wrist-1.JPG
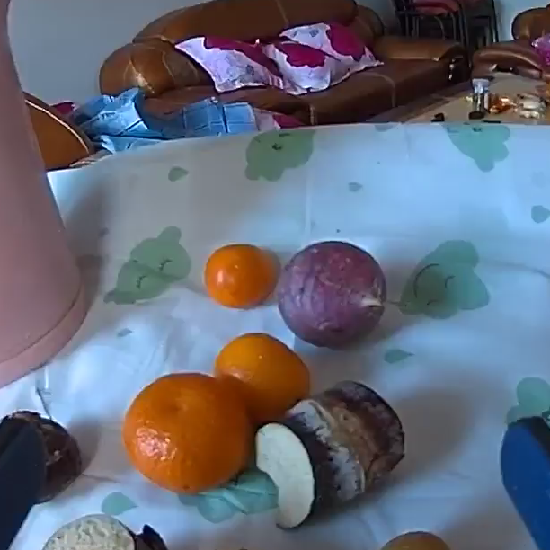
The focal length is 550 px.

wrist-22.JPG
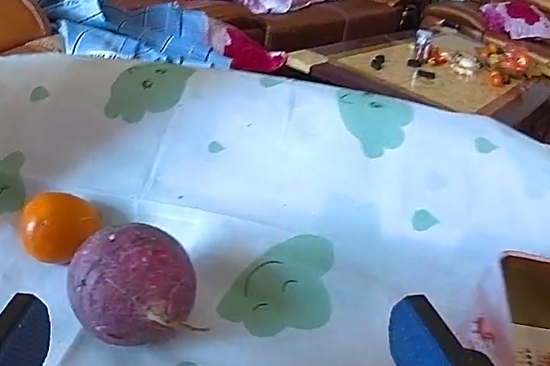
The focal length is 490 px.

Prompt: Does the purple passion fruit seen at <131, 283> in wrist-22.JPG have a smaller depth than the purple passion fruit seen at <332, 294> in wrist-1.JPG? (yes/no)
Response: Yes.

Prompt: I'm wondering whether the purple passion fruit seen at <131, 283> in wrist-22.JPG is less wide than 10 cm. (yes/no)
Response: Yes.

